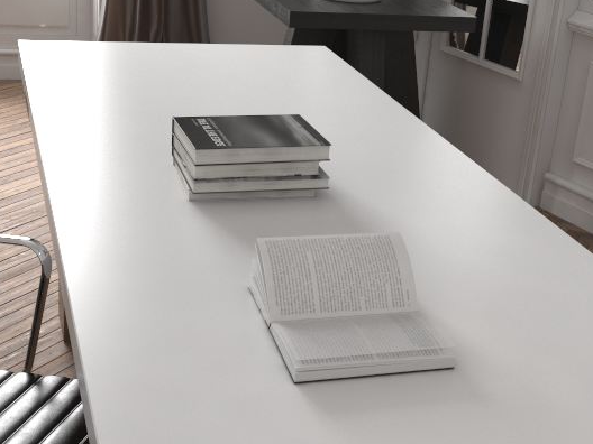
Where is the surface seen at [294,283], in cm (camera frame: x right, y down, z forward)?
(0, 9, 142)

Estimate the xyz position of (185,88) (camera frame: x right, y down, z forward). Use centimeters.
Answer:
(-28, -34, 252)

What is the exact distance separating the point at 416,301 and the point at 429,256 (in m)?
0.23

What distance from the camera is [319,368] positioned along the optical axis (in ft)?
4.21

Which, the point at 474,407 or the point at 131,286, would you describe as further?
the point at 131,286

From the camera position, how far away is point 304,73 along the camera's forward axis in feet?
9.05

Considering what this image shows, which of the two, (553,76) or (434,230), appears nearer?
(434,230)

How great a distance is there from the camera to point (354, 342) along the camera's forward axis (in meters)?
1.32

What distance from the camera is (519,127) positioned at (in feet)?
13.2

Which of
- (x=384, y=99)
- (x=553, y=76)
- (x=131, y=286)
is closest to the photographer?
(x=131, y=286)

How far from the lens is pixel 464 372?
1331 millimetres

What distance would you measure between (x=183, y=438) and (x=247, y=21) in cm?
406

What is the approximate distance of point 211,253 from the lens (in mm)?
1629

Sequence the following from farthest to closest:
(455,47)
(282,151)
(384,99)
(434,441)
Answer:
(455,47) → (384,99) → (282,151) → (434,441)

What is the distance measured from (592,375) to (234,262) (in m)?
0.59

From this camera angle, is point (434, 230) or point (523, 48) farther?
point (523, 48)

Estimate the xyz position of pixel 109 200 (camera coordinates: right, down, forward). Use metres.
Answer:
(-0.33, -0.04, 1.81)

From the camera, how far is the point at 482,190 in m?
2.00

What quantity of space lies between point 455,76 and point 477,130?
0.27 metres

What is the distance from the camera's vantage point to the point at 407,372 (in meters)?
1.32

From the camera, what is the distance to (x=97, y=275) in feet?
5.02

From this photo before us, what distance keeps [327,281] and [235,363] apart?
7.7 inches

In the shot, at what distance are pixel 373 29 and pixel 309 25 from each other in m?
0.25
